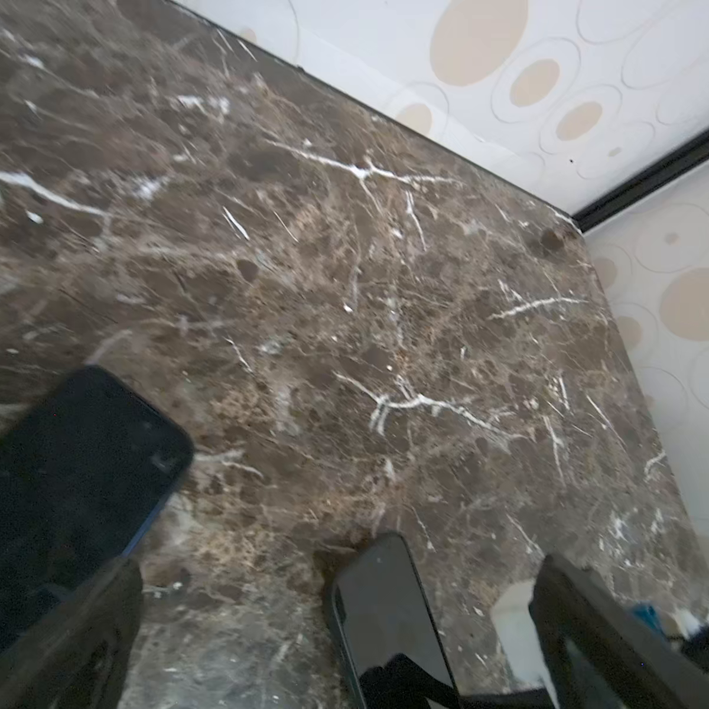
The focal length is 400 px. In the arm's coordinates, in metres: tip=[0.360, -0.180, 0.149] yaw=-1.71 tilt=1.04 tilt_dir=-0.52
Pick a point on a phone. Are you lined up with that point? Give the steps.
Phone: at (384, 631)
Going straight down, the gripper lands at: (182, 575)
Gap right in the image ≈ 0.122 m
Gap up in the image ≈ -0.030 m
Image right, in the arm's axes = (cos(yaw), sin(yaw)) = (cos(-1.71), sin(-1.71)) = (-0.139, -0.990)
Image up, in the arm's axes = (-sin(yaw), cos(yaw)) = (0.990, -0.139)
Move = gap right · image right + gap up · image up = 0.122 · (-0.139, -0.990) + (-0.030) · (0.990, -0.139) = (-0.047, -0.117) m
Target = tip + move = (0.360, -0.180) + (-0.047, -0.117) = (0.313, -0.297) m
Length of the move = √((-0.047)² + (-0.117)²) = 0.126 m
Lined up (within 0.02 m)? 0.126 ≥ 0.02, so no
